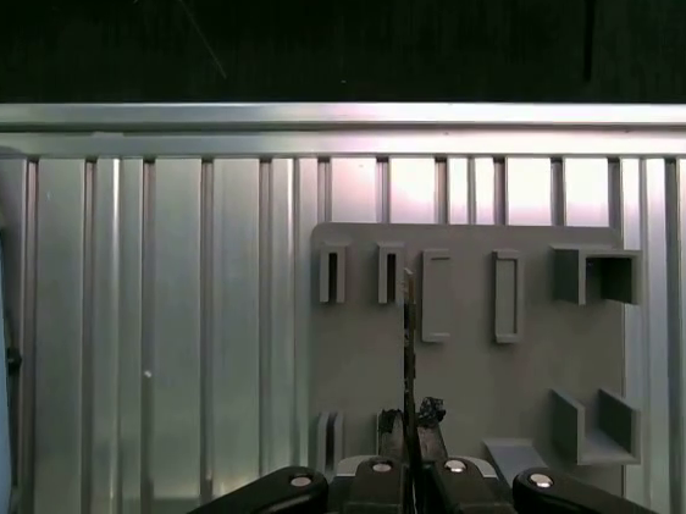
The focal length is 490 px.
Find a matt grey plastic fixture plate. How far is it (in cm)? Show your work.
Location: (501, 346)
Endpoints: (312, 351), (623, 360)
Apparent span = √((623 - 312)² + (360 - 351)²) = 311 px
Actual span ≈ 20.5 cm
Distance = focal length × actual span / apparent span = 490 × 20.5 / 311 = 32.3 cm
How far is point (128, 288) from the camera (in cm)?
32.0
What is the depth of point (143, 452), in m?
0.320
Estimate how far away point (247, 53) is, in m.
1.103
